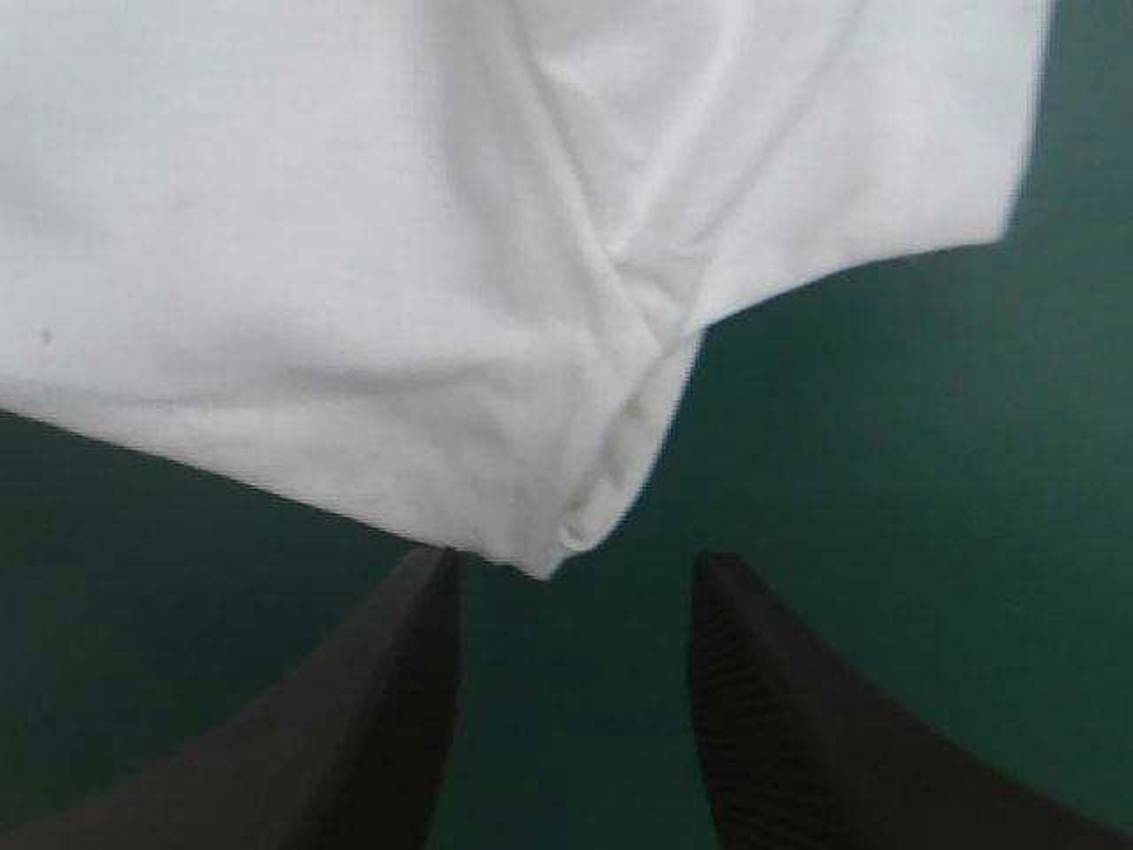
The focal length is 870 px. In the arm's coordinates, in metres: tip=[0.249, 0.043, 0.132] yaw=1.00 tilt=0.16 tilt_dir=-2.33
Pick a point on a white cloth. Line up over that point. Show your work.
White cloth: pixel (386, 264)
Spot straight below the gripper: (613, 468)
Offset right in the image ≈ -0.045 m
Offset up in the image ≈ 0.038 m
Image right, in the arm's axes = (cos(yaw), sin(yaw)) = (cos(1.00), sin(1.00)) = (0.540, 0.841)
Image up, in the arm's axes = (-sin(yaw), cos(yaw)) = (-0.841, 0.540)
Move = offset right · image right + offset up · image up = -0.045 · (0.540, 0.841) + 0.038 · (-0.841, 0.540) = (-0.056, -0.017) m
Goal = tip + move = (0.249, 0.043) + (-0.056, -0.017) = (0.193, 0.026) m
Length of the move = √((-0.056)² + (-0.017)²) = 0.059 m
Lined up before moving (within 0.02 m)? 0.059 ≥ 0.02, so no
